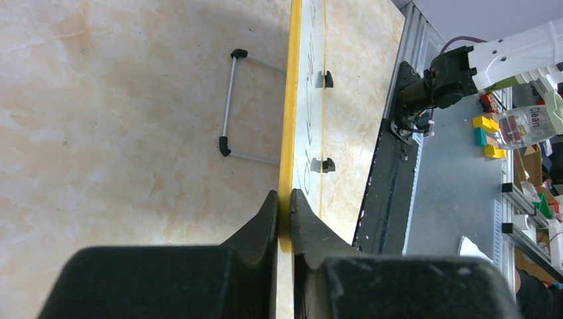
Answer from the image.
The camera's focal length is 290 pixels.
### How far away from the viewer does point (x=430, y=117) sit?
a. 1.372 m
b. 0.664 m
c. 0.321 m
b.

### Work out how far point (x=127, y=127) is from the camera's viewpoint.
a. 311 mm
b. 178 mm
a.

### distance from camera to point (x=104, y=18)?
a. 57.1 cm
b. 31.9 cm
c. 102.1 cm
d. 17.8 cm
b.

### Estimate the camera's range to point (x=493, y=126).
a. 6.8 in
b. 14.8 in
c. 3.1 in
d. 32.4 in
d.

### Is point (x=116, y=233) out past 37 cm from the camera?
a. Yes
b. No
b.

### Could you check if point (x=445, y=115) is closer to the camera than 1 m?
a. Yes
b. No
a.

